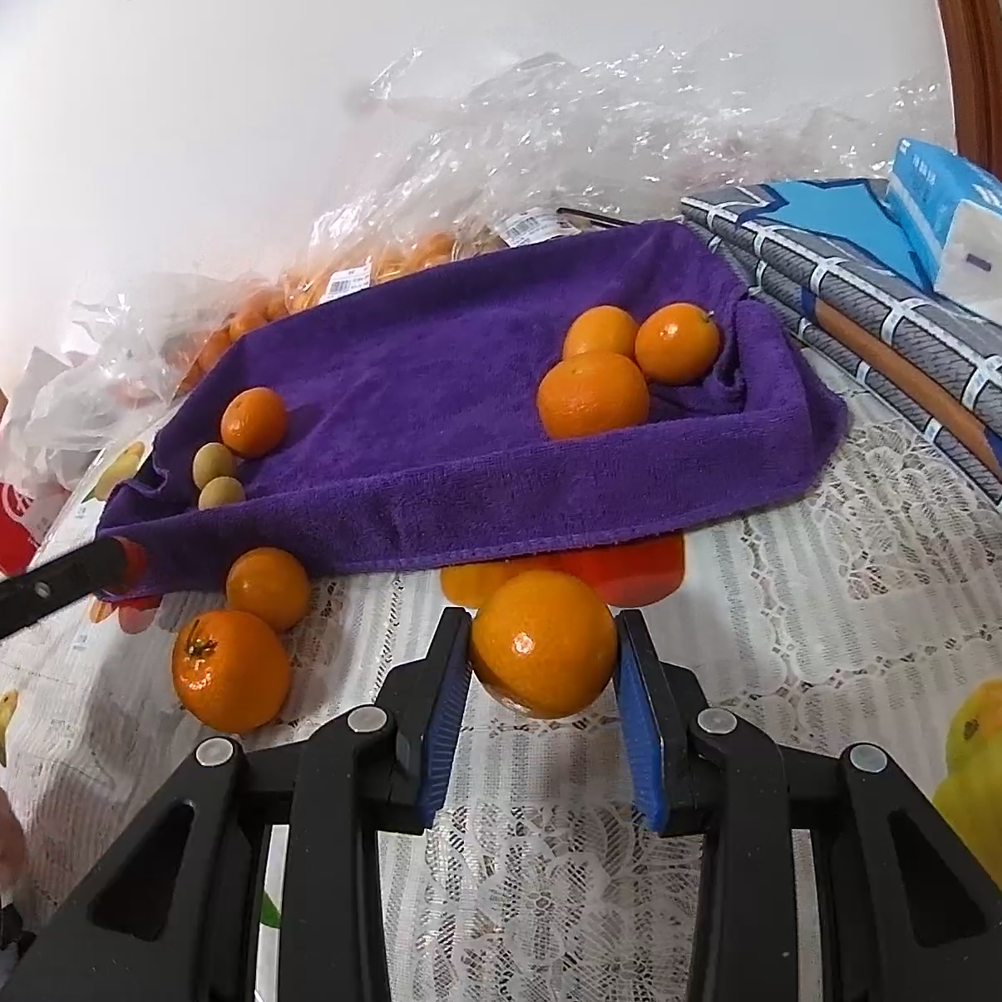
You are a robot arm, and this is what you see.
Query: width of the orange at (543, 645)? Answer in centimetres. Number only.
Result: 3.2
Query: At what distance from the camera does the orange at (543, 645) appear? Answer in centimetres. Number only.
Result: 9.7
